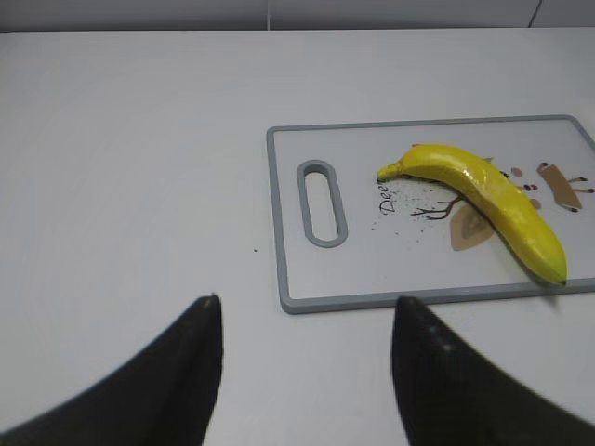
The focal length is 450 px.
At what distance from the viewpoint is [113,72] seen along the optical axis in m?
0.603

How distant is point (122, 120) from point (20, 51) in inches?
9.03

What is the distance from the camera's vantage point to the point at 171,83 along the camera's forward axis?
58.8cm

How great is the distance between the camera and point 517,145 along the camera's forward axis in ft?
1.677

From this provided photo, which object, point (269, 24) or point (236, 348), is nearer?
point (236, 348)

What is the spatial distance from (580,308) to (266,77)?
1.428ft

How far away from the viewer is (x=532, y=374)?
348 mm

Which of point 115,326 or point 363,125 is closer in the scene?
point 115,326

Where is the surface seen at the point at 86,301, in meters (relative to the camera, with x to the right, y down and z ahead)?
(-0.178, 0.077, 0.383)

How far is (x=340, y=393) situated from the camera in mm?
337

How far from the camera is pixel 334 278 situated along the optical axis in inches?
15.61

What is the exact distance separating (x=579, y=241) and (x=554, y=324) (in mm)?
97

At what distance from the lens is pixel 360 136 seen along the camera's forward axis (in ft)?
1.705

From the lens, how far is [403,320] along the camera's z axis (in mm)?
107

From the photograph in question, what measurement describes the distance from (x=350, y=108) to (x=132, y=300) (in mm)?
334

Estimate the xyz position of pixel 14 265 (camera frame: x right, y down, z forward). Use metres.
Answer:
(-0.252, 0.049, 0.406)

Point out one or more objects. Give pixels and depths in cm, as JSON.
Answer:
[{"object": "cutting board", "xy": [308, 302], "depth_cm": 37.9}]

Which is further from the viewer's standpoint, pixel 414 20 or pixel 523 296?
pixel 414 20
